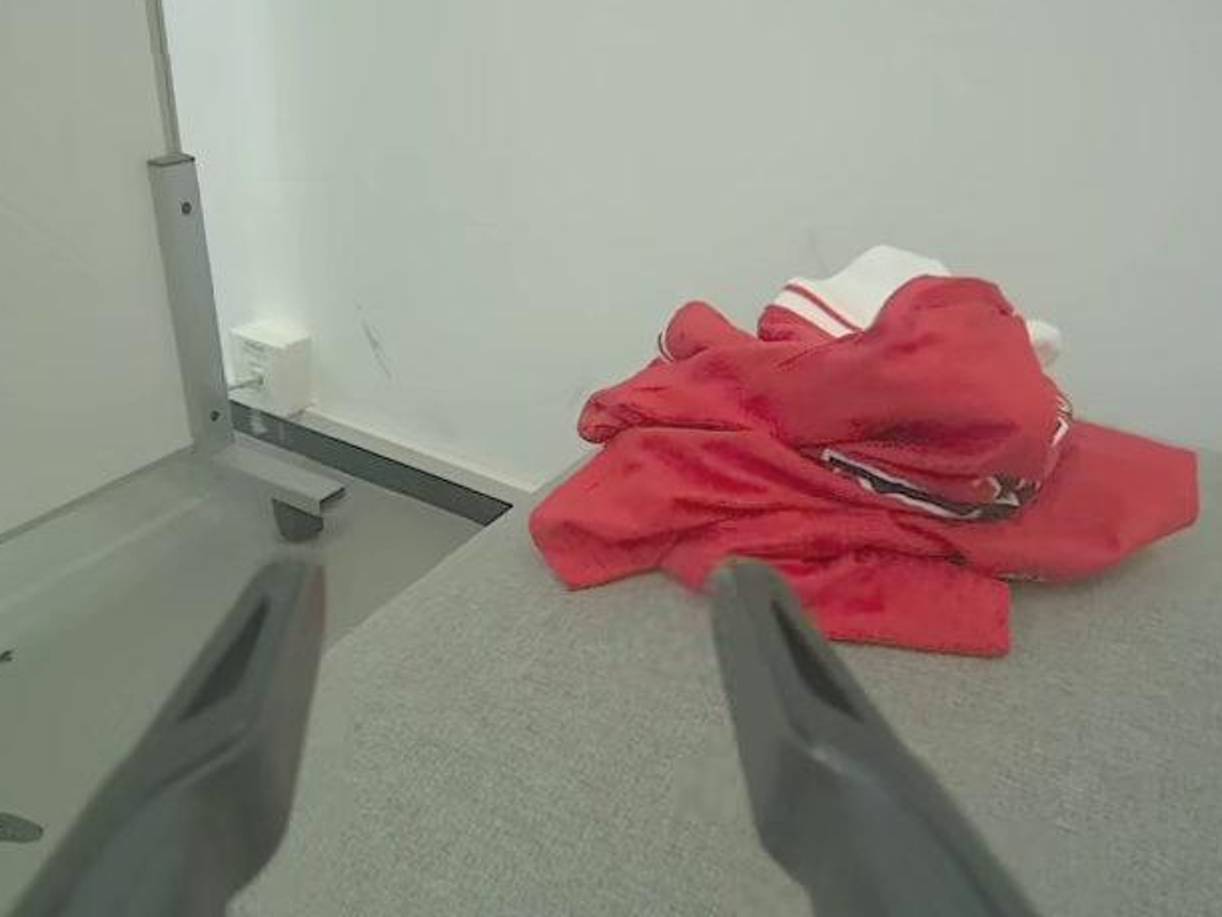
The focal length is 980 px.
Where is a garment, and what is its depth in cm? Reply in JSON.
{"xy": [875, 460], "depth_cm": 34.2}
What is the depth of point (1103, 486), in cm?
36.4
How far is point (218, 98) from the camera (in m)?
1.050
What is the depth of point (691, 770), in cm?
30.9
